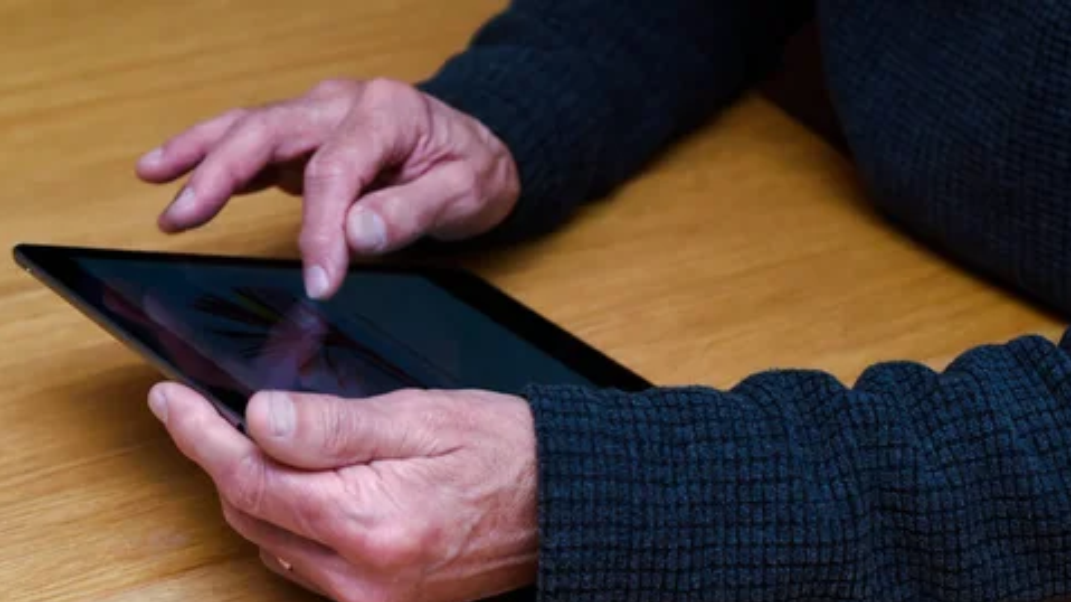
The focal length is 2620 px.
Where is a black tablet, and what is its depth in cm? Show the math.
Pixel: (318, 336)
Edge pixels: (14, 256), (649, 386)
Span in the image = √((649 − 14)² + (386 − 256)²) = 648 px
Physical span ≈ 24.5 cm
Distance from the camera = focal length × physical span ÷ span in the image = 2620 × 24.5 ÷ 648 = 99.1 cm
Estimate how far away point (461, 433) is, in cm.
91.7
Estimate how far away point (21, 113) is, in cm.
124.0
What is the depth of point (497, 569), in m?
0.93
